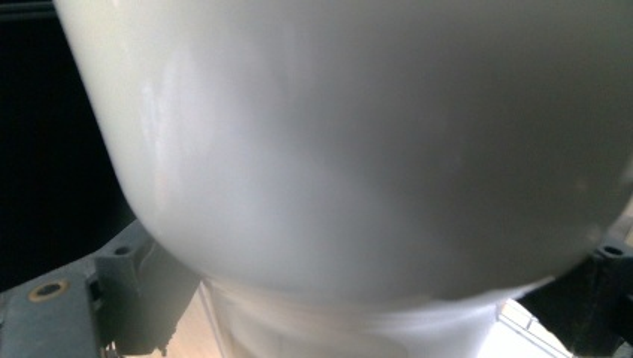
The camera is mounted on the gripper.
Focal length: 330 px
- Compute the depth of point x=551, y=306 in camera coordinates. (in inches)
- Around 2.9 in.
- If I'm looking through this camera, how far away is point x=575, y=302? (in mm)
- Looks like 69 mm.
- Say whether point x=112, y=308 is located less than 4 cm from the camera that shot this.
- nope
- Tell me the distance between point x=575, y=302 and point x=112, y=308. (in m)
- It's about 0.099 m.
